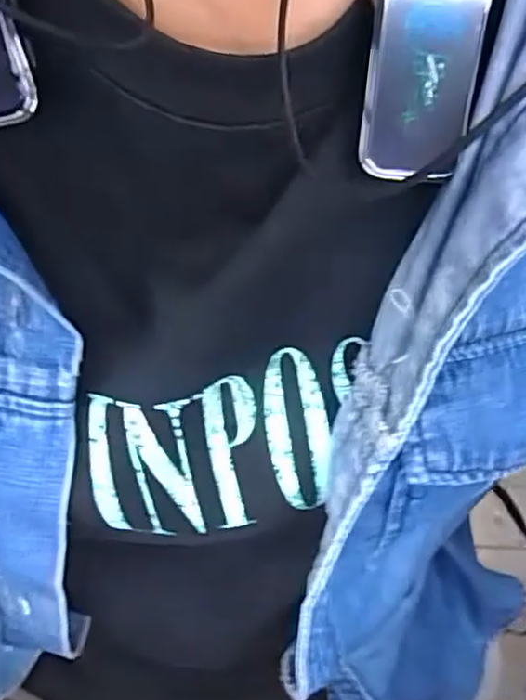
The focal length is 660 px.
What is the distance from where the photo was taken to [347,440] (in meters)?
0.19

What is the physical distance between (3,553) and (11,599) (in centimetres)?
3.3

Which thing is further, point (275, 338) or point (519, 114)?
point (275, 338)

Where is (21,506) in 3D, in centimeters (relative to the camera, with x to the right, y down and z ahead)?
(-7.2, 4.7, 20.4)

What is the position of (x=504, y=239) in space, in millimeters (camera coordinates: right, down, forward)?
(52, -24, 138)

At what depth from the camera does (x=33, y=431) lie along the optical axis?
0.20 m

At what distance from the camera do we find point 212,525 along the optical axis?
222 mm

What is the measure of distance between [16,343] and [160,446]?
1.97 inches

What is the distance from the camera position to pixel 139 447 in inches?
7.57

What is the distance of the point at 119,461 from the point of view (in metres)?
0.20

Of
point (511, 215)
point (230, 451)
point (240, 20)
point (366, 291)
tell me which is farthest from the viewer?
point (230, 451)

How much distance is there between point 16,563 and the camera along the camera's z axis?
216 millimetres

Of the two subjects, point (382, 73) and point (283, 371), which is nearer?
point (382, 73)

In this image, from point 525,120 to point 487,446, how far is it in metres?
0.10

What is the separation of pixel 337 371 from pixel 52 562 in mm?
109

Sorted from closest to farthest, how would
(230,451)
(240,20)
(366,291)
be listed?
(240,20) → (366,291) → (230,451)

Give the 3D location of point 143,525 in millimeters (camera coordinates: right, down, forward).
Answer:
(-38, 57, 215)

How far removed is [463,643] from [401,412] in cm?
34.8

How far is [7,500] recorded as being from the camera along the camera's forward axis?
0.20 m

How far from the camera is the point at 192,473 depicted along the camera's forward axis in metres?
0.21

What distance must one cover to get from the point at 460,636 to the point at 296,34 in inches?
16.11

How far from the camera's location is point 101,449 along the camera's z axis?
0.646ft
